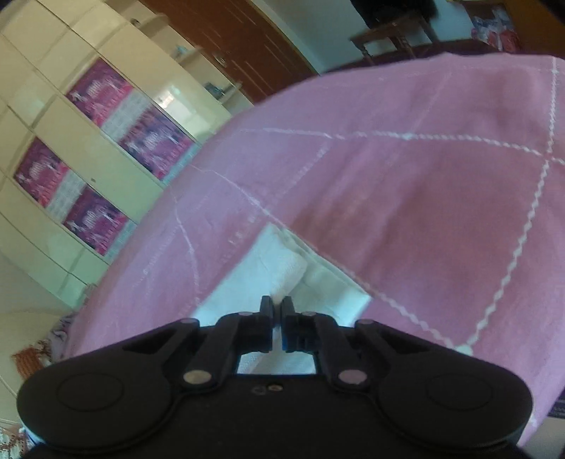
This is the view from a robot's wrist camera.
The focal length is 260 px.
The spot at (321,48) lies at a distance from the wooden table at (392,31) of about 139.8 centimetres.
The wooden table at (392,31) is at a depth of 105.6 centimetres.
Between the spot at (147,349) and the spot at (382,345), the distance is 7.3 centimetres.
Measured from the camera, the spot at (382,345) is 7.0 centimetres away.
